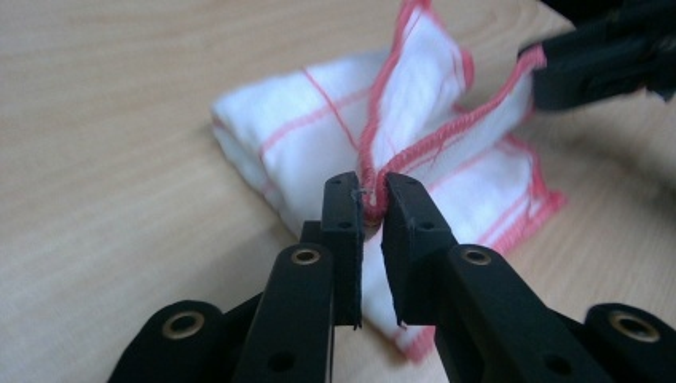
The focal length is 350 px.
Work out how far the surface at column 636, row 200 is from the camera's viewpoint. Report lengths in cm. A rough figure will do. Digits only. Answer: 22
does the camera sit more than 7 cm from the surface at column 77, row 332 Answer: yes
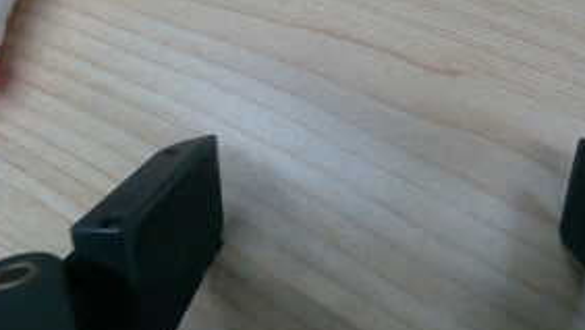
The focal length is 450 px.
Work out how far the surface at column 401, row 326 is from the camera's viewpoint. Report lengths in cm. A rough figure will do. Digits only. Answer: 9
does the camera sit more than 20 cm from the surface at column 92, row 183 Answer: no
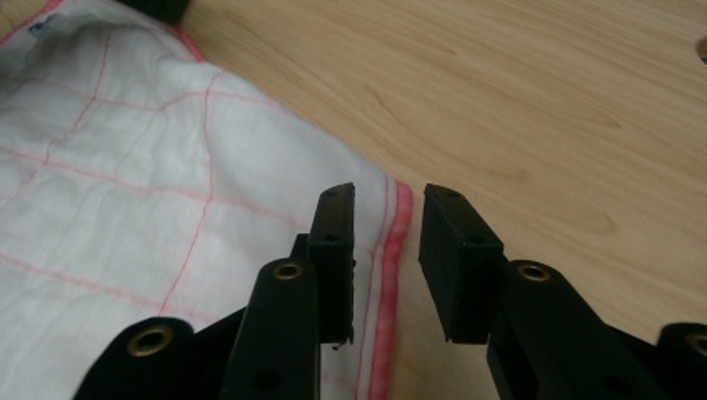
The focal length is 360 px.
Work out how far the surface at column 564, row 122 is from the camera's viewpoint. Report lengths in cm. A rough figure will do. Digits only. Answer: 19
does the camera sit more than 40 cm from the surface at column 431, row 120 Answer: no
